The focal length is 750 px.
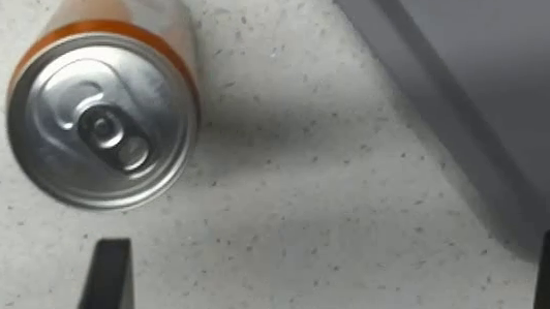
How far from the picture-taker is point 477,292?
37.2 cm

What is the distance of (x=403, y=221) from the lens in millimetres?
352

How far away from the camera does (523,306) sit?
0.378m

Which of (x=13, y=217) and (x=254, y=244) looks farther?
(x=254, y=244)

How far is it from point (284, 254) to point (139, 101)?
0.530 feet

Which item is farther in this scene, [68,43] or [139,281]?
[139,281]

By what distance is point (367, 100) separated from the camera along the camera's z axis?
0.328 m

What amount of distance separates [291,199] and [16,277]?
0.433ft

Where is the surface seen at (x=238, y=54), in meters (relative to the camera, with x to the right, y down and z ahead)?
(-0.016, -0.041, 0.313)

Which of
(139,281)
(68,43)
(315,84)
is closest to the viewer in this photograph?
(68,43)

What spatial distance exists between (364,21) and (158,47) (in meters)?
0.113

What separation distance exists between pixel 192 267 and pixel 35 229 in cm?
7.4

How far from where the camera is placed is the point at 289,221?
34.5 centimetres

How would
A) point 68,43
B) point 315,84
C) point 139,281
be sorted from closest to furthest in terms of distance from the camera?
point 68,43
point 315,84
point 139,281

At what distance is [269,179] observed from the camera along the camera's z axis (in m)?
0.335

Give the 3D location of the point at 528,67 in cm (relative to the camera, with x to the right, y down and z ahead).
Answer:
(10.5, -3.6, 32.9)

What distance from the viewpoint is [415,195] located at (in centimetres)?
34.8

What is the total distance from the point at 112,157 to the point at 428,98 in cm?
14.7

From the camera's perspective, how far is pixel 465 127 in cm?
31.8

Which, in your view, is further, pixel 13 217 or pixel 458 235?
pixel 458 235

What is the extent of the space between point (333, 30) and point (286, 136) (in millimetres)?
49

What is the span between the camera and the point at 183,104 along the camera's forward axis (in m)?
0.210

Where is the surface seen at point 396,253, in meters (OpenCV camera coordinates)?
(0.056, 0.046, 0.358)
